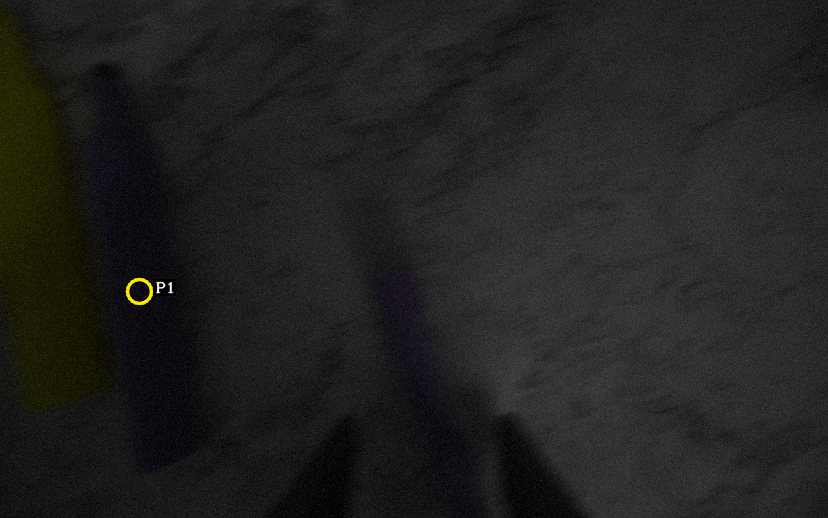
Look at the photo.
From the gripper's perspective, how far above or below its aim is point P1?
To line the gripper up with point P1 in its own frame, it must move 4.2 centimeters up.
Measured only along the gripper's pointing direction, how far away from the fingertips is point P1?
The gripper's remaining advance to be level with point P1 is 1.2 centimeters.
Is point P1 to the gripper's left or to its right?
For alignment with point P1, the direction of travel is left.
